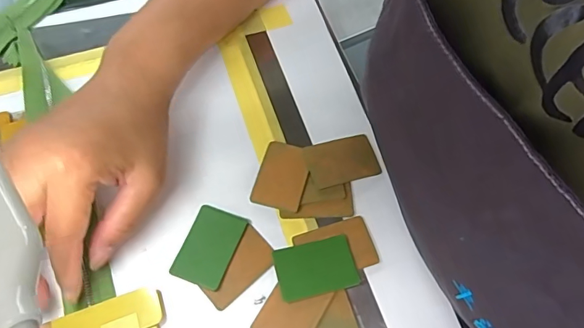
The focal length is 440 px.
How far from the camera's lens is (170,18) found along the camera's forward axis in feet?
0.992

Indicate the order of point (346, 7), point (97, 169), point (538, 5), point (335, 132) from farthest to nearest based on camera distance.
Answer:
1. point (346, 7)
2. point (335, 132)
3. point (97, 169)
4. point (538, 5)

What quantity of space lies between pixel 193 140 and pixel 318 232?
121 mm

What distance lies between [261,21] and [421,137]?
0.216 m

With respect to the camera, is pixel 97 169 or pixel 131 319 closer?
pixel 97 169

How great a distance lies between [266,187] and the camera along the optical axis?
1.023 ft

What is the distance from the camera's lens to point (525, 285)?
193 millimetres

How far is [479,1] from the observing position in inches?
7.98

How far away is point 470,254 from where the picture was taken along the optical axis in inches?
8.45

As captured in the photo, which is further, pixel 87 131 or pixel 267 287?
pixel 267 287

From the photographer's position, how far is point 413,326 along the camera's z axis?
0.278m

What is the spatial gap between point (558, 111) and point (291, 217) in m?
0.180

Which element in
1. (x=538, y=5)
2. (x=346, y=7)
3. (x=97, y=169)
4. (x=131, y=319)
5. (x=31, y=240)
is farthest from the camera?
(x=346, y=7)

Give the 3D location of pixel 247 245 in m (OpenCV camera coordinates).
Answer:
(-0.030, 0.055, 0.297)

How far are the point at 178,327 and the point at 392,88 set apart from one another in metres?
0.196

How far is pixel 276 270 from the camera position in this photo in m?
0.289

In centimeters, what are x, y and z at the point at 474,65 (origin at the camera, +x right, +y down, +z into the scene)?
(8.5, -4.6, 20.5)

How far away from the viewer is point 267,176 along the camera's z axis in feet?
1.035

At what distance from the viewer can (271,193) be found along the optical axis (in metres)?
0.310

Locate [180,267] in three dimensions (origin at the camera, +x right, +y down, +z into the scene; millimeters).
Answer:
(-74, 69, 290)

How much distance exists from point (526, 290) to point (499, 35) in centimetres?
11.4

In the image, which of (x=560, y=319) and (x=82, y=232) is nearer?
(x=560, y=319)

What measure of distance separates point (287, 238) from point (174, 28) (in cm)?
16.4
